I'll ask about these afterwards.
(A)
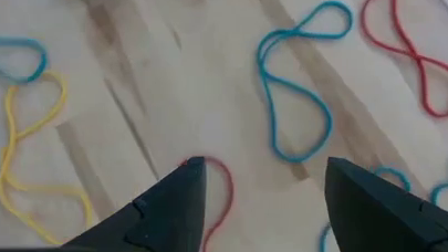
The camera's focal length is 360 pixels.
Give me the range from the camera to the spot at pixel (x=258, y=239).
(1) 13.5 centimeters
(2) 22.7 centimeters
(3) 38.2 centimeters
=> 2
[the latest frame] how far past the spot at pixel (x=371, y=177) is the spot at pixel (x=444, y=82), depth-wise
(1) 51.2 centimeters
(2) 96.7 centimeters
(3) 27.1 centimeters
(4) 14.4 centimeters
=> 4
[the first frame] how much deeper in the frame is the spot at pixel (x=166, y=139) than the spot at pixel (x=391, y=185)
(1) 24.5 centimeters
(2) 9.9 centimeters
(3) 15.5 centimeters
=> 3
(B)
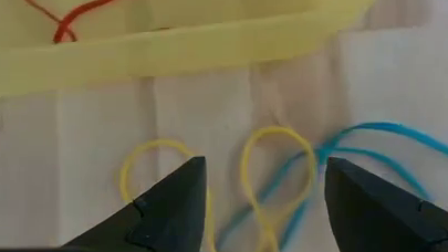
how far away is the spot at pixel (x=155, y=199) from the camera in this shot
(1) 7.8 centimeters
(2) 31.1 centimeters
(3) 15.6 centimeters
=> 1
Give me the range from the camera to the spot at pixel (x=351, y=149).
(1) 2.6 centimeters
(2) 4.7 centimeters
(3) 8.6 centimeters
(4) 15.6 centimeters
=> 4
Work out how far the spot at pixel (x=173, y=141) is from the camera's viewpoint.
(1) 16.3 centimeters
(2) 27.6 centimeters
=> 1
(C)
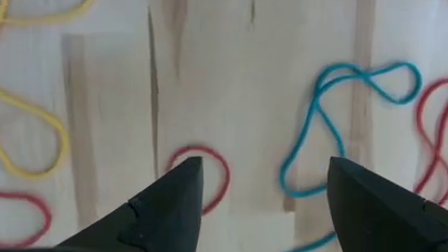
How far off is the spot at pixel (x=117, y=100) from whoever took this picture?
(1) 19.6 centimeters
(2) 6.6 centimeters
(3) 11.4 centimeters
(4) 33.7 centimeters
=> 1
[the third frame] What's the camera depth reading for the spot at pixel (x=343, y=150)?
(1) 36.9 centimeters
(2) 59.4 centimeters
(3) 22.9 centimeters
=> 3
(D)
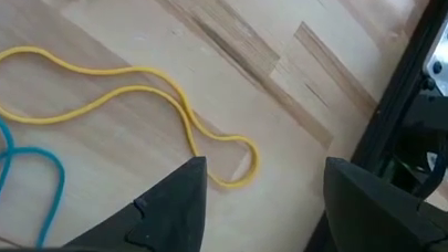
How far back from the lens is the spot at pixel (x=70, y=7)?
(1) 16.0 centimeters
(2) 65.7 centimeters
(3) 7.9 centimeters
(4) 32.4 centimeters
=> 1
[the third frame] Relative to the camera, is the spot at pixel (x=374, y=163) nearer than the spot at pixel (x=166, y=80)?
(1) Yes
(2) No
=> 2
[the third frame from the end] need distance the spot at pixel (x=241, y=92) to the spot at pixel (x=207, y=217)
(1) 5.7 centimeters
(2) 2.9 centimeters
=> 1
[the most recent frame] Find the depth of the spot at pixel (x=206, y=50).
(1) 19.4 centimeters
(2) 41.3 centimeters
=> 1
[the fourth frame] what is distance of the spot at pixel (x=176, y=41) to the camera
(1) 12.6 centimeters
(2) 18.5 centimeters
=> 2
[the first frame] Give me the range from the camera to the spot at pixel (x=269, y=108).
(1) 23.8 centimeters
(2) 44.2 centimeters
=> 1
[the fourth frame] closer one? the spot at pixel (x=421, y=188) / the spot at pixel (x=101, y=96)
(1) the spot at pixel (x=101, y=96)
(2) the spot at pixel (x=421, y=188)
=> 1
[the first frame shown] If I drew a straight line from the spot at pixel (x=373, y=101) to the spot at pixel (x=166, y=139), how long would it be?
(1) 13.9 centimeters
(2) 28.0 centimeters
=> 1
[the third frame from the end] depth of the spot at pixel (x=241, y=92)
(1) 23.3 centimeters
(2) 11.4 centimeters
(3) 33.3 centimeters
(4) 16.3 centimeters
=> 4
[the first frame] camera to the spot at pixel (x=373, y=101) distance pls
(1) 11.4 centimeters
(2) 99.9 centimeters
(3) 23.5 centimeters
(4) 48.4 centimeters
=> 3
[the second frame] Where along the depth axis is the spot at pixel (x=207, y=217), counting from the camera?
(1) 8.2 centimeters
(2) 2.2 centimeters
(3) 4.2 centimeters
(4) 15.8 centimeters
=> 4
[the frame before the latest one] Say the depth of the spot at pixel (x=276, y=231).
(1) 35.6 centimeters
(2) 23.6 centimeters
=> 2
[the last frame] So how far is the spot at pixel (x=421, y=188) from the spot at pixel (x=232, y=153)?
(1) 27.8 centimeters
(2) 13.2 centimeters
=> 2
